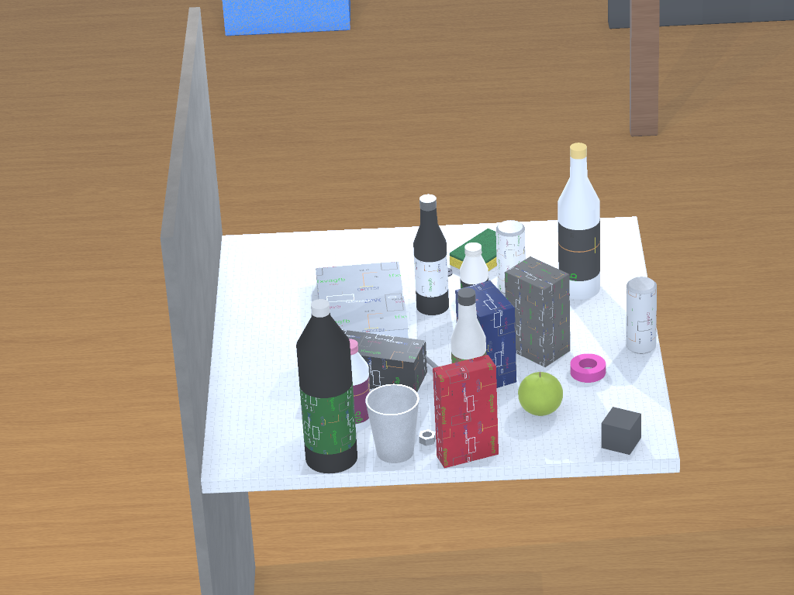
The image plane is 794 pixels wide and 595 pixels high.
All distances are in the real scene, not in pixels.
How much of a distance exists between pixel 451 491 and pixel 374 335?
1157mm

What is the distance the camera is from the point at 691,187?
6.551 meters

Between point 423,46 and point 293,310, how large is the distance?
2767 mm

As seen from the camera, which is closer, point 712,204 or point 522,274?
point 522,274

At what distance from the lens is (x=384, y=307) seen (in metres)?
4.563

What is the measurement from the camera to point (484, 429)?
13.770 ft

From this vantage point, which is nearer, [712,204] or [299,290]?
[299,290]

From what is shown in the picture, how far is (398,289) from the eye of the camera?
461.2cm

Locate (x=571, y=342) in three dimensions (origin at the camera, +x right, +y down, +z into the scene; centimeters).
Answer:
(31.3, 8.0, 450.7)

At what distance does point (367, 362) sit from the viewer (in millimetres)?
4383

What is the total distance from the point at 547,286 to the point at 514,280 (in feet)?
0.221

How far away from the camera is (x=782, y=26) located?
7282 mm

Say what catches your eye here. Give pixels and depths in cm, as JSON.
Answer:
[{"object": "can", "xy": [509, 248], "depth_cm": 458.4}, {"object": "box", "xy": [540, 310], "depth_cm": 438.4}]

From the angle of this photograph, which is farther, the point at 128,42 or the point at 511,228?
the point at 128,42

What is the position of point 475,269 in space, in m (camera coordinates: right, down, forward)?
(0.140, -0.051, 4.495)

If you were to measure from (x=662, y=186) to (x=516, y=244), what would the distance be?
6.719ft

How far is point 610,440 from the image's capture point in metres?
4.220

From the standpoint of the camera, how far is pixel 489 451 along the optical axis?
4225 mm
